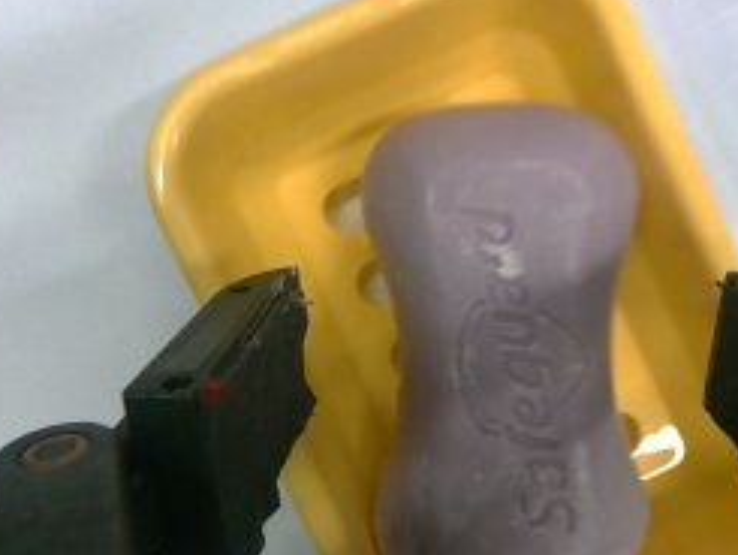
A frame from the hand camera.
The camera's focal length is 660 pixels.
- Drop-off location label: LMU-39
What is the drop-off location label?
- LMU-39
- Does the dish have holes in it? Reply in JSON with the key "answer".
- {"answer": "yes"}
- Depth of the yellow dish at (x=218, y=131) from the viewer, in m?
- 0.125 m.
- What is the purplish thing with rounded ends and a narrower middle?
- A bar of soap
- Between the purple soap at (x=504, y=357) and the yellow dish at (x=218, y=131), what's the distance, in m?
- 0.066 m.
- Can you tell how far the purple soap at (x=504, y=357) is from the camera, in m?
- 0.107 m.
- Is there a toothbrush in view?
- No, there is no toothbrush in view.
